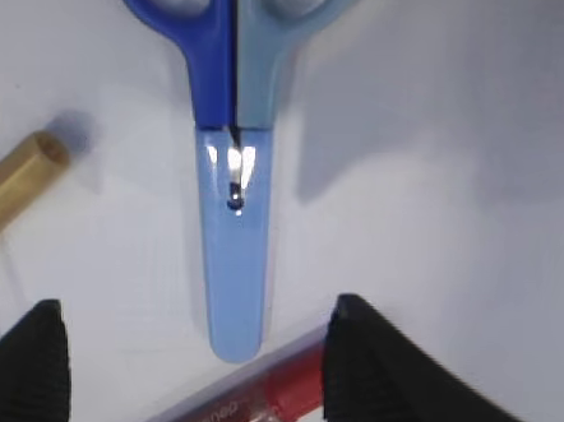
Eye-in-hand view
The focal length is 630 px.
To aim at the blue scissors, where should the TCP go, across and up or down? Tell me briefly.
Slide 0.4 in to the right and 1.7 in up.

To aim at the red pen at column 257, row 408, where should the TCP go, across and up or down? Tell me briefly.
Slide 0.7 in to the right and 2.1 in down.

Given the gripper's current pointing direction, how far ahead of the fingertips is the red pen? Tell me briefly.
About 1.2 in, forward only.

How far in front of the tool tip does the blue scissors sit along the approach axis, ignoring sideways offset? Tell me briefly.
1.5 in.

